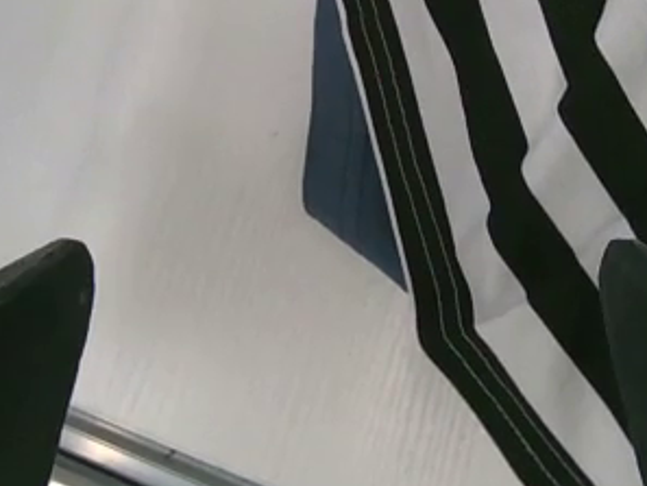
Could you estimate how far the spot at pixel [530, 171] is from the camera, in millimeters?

256

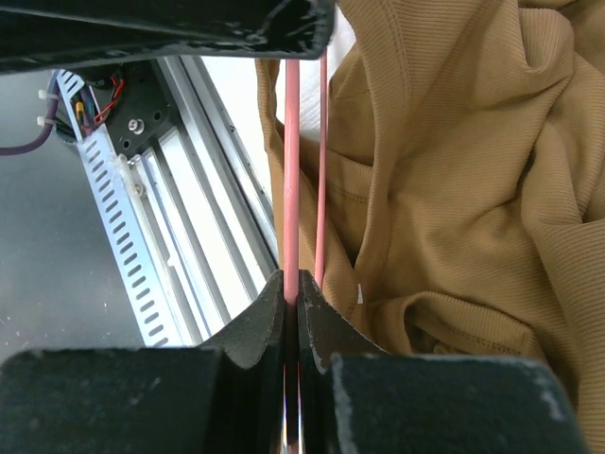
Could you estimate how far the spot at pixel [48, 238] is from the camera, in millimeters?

368

